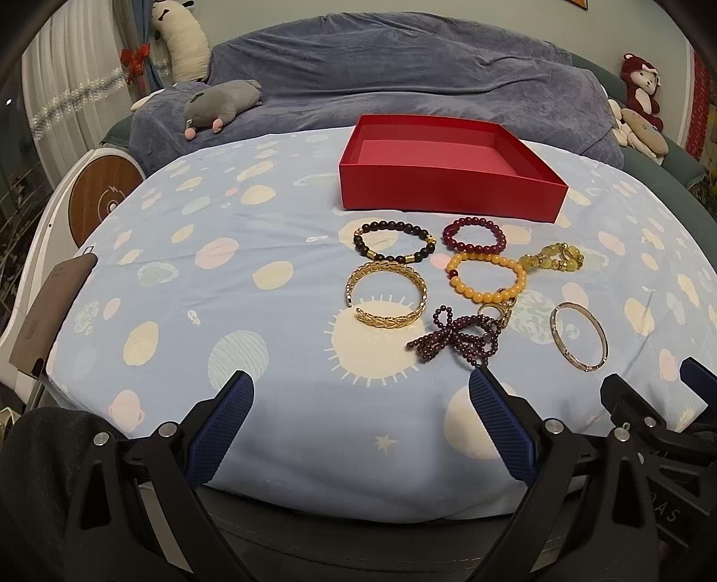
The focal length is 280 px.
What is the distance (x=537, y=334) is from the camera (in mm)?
163

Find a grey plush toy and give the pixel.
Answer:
(222, 105)

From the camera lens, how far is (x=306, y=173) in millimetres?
347

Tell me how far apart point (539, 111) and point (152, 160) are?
1.707 meters

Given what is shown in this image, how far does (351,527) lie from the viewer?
10.8cm

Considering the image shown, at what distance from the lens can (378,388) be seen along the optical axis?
151 millimetres

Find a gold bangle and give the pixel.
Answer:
(388,293)

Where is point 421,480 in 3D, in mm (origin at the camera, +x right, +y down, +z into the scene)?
(32, 96, 113)

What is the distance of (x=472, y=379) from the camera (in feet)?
0.358

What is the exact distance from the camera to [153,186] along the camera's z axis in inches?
16.76

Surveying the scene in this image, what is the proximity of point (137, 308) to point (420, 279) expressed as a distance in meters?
0.261

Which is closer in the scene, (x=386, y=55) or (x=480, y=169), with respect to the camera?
(x=480, y=169)

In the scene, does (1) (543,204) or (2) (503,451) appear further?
(1) (543,204)

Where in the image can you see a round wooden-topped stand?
(101, 197)

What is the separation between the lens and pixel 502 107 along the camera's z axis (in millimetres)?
868

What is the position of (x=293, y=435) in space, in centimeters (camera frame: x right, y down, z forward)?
(-3.6, 8.0, 13.4)

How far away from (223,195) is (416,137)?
318 millimetres

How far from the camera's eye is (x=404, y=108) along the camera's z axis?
0.812 meters

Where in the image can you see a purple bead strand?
[457, 336]

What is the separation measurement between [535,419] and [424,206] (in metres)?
0.227

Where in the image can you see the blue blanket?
[403, 67]

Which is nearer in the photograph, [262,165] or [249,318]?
[249,318]

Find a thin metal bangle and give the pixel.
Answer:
[580, 336]
